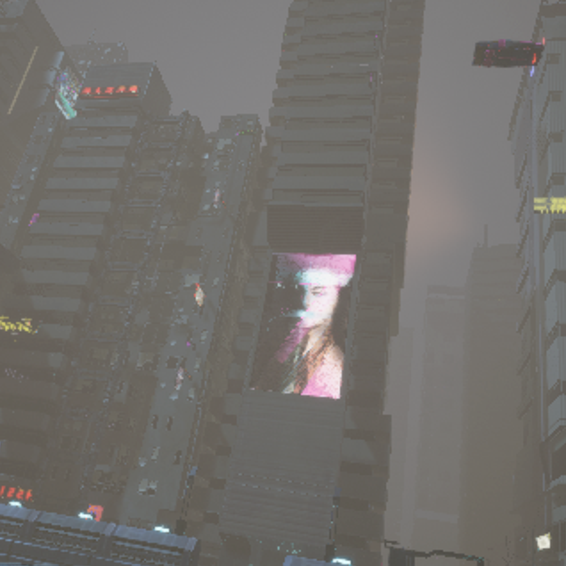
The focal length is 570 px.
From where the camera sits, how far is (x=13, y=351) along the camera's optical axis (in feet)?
182

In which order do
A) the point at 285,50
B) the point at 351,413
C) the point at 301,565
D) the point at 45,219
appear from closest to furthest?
the point at 301,565 → the point at 351,413 → the point at 45,219 → the point at 285,50

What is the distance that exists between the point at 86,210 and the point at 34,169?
12.1 meters

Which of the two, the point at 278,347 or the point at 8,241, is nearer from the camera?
the point at 8,241

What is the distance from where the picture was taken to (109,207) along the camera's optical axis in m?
62.0

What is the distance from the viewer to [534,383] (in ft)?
215

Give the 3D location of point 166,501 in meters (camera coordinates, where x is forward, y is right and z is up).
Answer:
(48.94, -10.47, -19.48)

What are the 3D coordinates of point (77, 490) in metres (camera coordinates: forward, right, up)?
(50.72, -19.19, -19.32)

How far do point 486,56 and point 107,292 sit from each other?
41.5m

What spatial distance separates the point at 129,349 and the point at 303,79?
34.5 metres

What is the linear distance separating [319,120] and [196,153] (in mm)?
17432

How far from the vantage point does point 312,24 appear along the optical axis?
222ft

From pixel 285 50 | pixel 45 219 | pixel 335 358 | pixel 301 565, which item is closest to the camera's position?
pixel 301 565

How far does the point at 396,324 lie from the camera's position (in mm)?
77175

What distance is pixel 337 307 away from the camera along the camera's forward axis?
74415 mm

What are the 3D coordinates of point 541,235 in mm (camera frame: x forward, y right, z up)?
(68273, 29795, 5218)

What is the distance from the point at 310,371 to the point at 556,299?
28410 mm

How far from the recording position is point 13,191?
67823 mm

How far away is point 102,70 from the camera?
72.7 m

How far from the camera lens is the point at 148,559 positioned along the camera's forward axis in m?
35.5

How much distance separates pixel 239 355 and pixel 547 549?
1319 inches

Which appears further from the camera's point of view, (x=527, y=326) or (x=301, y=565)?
(x=527, y=326)

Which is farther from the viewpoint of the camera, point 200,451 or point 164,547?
point 200,451
